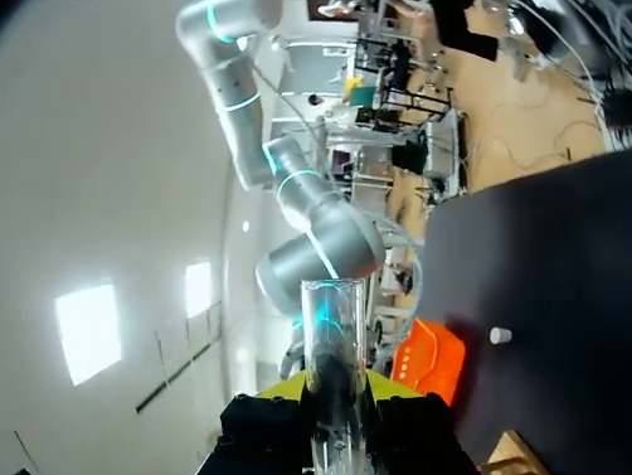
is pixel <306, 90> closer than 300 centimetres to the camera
No.
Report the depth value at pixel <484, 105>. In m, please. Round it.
1.51 metres.
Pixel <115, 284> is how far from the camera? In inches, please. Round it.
65 inches.
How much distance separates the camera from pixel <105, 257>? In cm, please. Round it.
154 centimetres.
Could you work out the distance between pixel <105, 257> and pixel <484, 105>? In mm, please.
2996 millimetres.
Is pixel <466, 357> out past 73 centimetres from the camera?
No.
